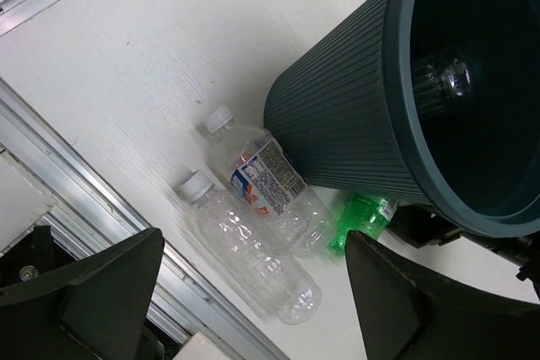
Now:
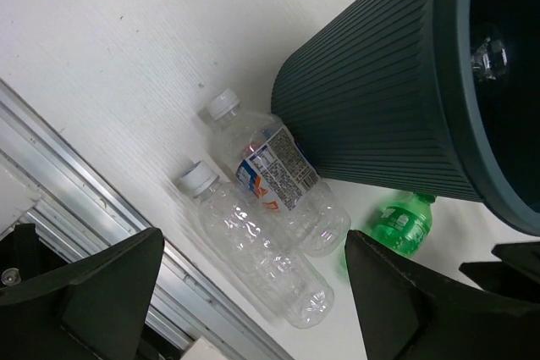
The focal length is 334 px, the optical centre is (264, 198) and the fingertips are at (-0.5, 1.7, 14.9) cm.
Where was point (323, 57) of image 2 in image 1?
[306, 78]
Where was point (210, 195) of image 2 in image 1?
[206, 201]
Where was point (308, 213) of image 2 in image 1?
[296, 218]
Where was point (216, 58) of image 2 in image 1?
[213, 78]
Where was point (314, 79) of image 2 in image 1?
[298, 97]
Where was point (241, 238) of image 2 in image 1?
[234, 241]
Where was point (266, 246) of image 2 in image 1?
[257, 247]
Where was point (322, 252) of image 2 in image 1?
[309, 253]
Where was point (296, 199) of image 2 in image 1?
[285, 205]
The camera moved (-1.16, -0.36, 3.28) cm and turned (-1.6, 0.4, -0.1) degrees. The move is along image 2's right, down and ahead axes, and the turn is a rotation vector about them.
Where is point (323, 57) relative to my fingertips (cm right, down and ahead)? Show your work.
In image 1: (306, 78)
Lens distortion: small
With the camera's turn undone = (306, 78) rotated by (1.6, -0.4, 0.1) degrees = (304, 68)
Parallax in x = 304 - 323 = -19 px
Pixels from centre = 304 - 264 = 40 px
Depth = (focal length * move right - pixels from centre * move ahead) / parallax = (334 * (-1.16) - 40 * 3.28) / (-19) = (-387.44 - 131.2) / (-19) = -518.64 / (-19) = 27.3 cm
Right of the camera ≈ 4.9 cm
Down from the camera ≈ -11.7 cm
Offset = (right, down, depth) - fingertips = (4.9, -11.7, 27.3) - (-0.5, 1.7, 14.9) = (5.4, -13.4, 12.4) cm
Between the fingers? no
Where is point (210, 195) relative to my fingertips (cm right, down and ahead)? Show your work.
In image 1: (206, 201)
Lens distortion: small
With the camera's turn undone = (206, 201) rotated by (1.6, -0.4, 0.1) degrees = (204, 192)
Parallax in x = 204 - 210 = -6 px, too small to triangulate
Estimated depth ≈ 31.3 cm
Right of the camera = (x - centre x) * depth / focal length = (210 - 264) * 31.3 / 334 = -5.1 cm
Down from the camera = (y - centre y) * depth / focal length = (195 - 198) * 31.3 / 334 = -0.3 cm
Offset = (right, down, depth) - fingertips = (-5.1, -0.3, 31.3) - (-0.5, 1.7, 14.9) = (-4.6, -2.0, 16.4) cm
Between the fingers? no
